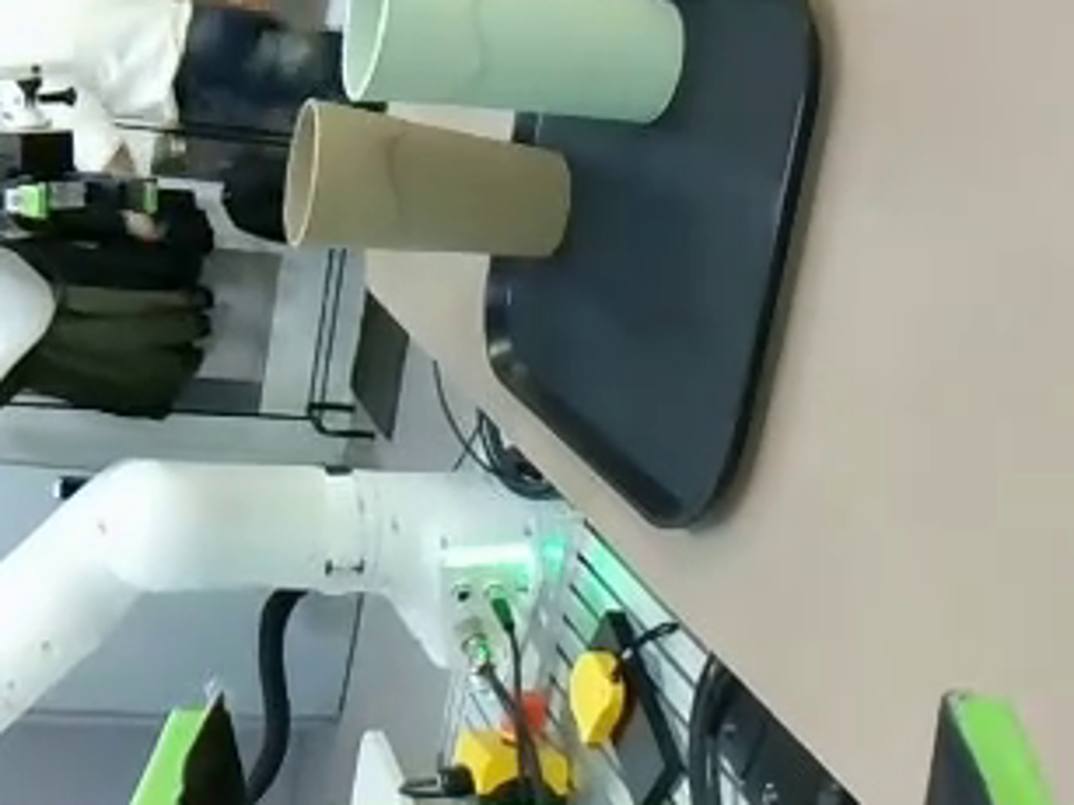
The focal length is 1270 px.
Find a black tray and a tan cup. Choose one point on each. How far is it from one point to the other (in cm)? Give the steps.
Black tray: pixel (631, 341), depth ≈ 66.0 cm
Tan cup: pixel (376, 183), depth ≈ 68.9 cm
Gap in the image plane ≈ 16.5 cm
Depth gap = 68.9 − 66.0 = 2.9 cm
Straight-line distance = √(gap in the image plane² + depth gap²) = √(16.5² + 2.9²) = 16.8 cm
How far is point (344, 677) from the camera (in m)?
4.582
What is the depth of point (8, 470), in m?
3.999
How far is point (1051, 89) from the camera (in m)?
0.385
